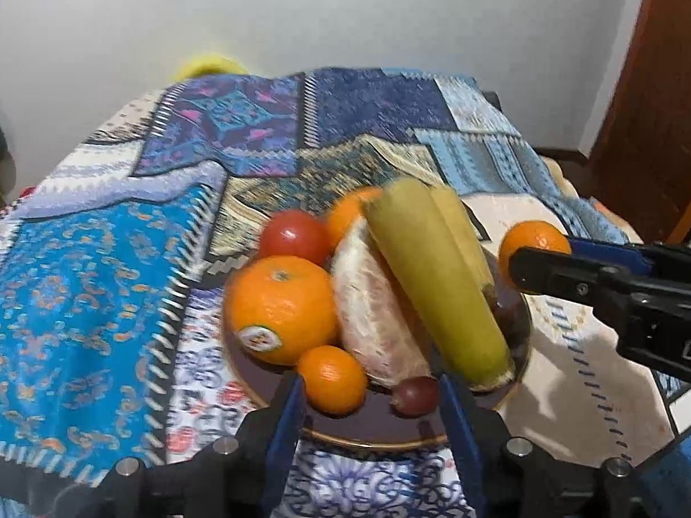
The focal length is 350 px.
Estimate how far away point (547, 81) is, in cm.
137.2
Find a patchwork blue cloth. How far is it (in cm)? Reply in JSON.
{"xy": [78, 289], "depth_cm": 17.7}
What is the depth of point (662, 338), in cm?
6.8
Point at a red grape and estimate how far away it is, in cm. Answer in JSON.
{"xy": [416, 394], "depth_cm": 15.8}
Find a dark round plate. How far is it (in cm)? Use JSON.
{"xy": [373, 432], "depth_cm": 15.0}
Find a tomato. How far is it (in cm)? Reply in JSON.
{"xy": [295, 238], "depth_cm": 20.4}
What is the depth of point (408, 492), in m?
0.151
